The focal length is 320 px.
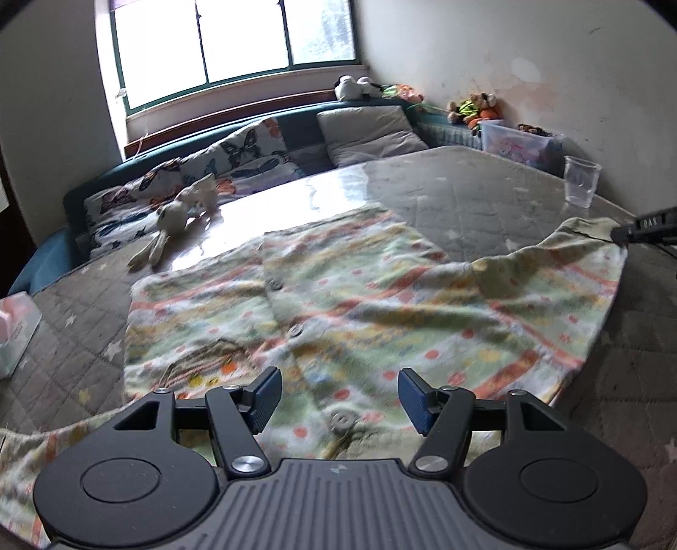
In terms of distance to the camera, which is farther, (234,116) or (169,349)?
(234,116)

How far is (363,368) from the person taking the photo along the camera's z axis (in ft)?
0.670

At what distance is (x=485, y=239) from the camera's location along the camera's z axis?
0.327 meters

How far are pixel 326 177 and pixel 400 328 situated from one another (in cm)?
40.4

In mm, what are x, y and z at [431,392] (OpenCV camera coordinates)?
(31, 33, 100)

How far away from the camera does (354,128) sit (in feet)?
5.566

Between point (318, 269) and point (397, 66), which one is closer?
point (318, 269)

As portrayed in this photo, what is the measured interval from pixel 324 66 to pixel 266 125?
131.4cm

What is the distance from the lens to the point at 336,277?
303 millimetres

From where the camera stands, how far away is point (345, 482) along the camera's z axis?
0.055 meters

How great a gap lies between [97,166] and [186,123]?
621 mm

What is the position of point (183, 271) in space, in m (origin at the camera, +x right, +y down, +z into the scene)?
(-0.186, -0.030, 0.339)

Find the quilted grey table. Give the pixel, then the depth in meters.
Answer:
(466, 199), 0.422 meters

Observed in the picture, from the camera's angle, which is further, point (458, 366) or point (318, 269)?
point (318, 269)

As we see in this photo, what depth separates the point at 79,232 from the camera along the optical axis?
4.056 ft

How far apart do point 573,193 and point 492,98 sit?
5.120 ft

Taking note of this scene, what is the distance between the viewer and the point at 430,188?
18.13 inches

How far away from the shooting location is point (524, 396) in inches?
3.32
